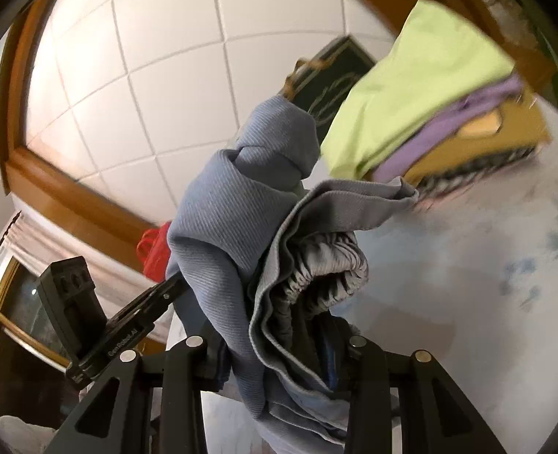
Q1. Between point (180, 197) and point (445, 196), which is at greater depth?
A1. Point (180, 197).

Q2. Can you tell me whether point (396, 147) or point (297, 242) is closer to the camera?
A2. Point (297, 242).

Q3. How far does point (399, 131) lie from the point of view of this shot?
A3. About 20.0 cm.

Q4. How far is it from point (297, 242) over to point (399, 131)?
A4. About 20.0 cm.

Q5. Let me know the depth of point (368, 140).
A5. About 23.7 cm.

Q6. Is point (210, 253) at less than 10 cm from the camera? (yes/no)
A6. Yes.

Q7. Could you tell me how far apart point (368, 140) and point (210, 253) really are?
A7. About 23.3 cm.

